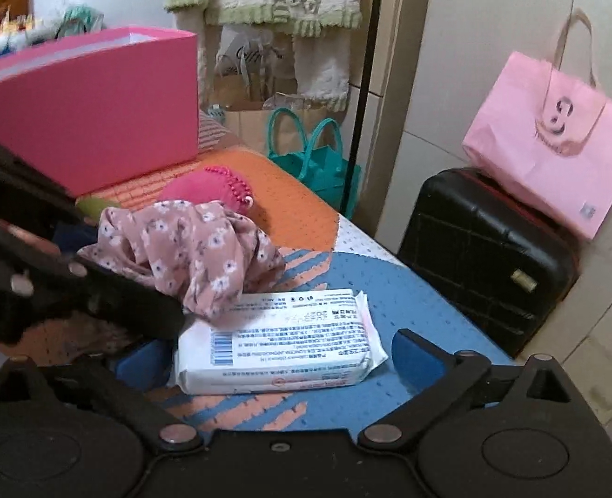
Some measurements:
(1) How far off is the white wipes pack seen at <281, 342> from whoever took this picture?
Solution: 12.7 cm.
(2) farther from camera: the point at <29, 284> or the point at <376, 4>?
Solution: The point at <376, 4>.
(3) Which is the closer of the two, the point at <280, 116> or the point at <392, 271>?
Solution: The point at <392, 271>.
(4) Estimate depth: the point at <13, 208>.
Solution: 11.7 cm.
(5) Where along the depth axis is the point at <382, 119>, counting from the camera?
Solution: 105.0 cm.
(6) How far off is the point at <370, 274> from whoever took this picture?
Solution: 19.7 cm.
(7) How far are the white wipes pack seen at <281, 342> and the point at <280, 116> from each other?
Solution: 98.1 cm.
